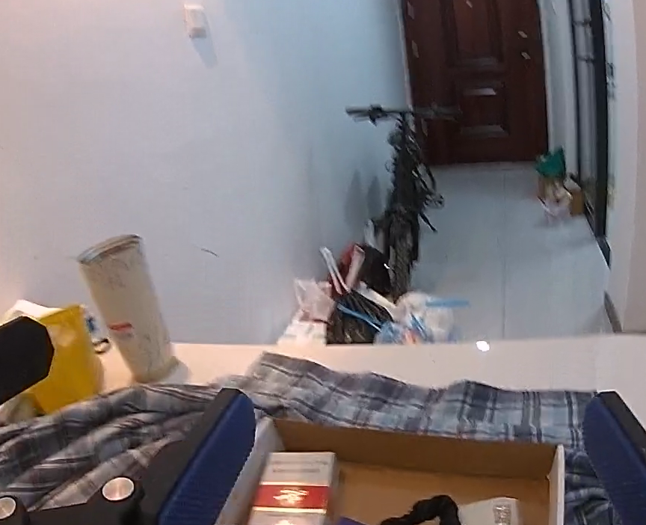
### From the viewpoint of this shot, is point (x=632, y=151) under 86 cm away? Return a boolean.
False

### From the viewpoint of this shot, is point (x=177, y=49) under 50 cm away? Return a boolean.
False

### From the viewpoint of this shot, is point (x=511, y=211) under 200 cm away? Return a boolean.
False

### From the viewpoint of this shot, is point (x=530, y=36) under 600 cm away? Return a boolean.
True

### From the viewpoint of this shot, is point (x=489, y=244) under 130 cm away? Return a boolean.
False

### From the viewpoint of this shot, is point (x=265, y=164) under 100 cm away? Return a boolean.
False

